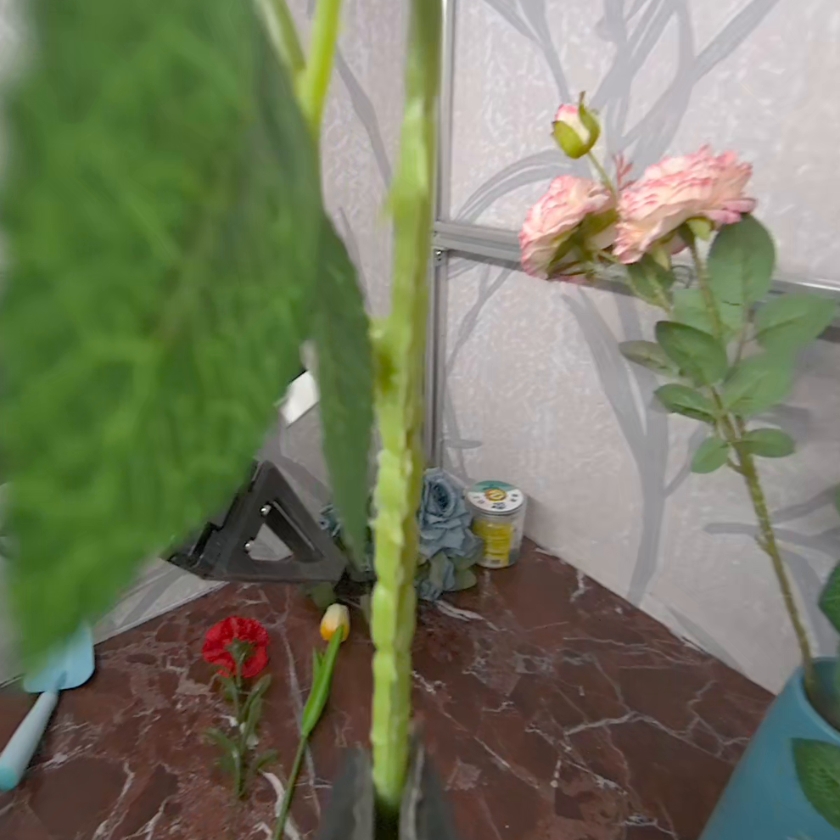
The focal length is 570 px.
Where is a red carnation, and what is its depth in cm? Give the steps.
Pixel: (239, 638)
Opposite edges: (203, 642), (267, 651)
Apparent size = sqrt((267 - 203)**2 + (651 - 642)**2) = 65 px
Real size ~ 7.2 cm
Depth = focal length * real size / apparent size = 570 * 7.2 / 65 = 63.1 cm
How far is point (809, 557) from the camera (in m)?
0.580
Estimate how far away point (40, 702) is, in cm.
60.6
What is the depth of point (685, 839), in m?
0.492
